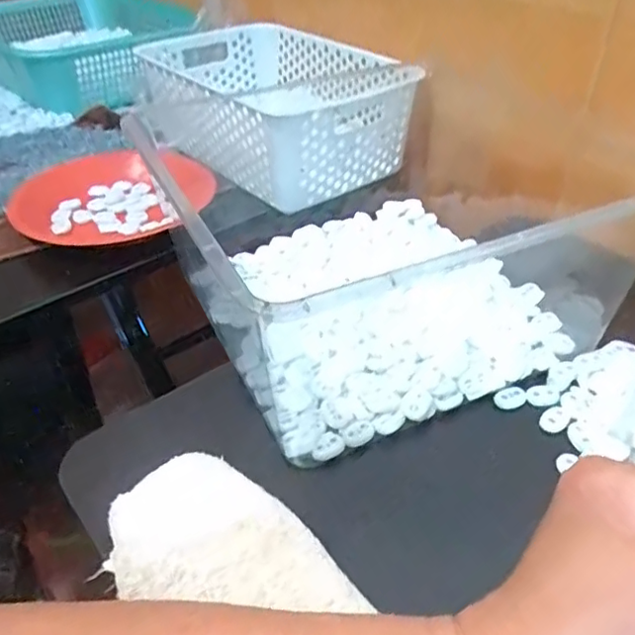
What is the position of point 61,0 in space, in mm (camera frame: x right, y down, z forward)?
(-439, -544, 1039)

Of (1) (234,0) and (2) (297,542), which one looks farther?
(1) (234,0)

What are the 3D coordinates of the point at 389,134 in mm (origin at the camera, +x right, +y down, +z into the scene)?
(78, -200, 659)

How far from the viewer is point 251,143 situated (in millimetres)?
615

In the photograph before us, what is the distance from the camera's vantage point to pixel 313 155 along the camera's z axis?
589 mm

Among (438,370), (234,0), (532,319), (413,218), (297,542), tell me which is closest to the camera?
(297,542)

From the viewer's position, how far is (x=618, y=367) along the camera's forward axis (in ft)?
1.40

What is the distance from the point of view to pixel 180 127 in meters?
0.76

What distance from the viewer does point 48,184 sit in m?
0.63

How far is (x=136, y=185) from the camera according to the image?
648 millimetres

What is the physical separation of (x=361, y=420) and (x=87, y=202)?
411 millimetres

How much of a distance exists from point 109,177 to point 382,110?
303 mm

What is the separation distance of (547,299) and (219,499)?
1.032 ft

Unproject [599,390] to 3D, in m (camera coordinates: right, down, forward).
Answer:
(0.194, 0.050, 0.415)

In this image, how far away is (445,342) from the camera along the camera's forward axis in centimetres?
44.1

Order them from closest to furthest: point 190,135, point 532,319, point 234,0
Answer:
point 532,319 < point 190,135 < point 234,0

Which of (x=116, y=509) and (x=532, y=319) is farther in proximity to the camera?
(x=532, y=319)

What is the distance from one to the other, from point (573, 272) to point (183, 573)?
14.94 inches

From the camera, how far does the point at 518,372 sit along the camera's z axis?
1.405 feet

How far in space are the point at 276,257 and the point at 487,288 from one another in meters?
0.19

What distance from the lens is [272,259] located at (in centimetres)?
55.3

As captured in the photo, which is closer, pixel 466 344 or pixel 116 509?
pixel 116 509

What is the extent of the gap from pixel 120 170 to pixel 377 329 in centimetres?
37.4
